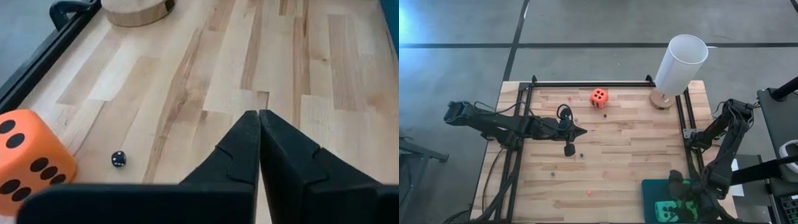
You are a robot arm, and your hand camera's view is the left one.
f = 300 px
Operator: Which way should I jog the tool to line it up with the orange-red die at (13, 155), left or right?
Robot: Left, that's it.
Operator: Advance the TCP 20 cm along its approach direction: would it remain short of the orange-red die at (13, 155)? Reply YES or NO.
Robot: NO.
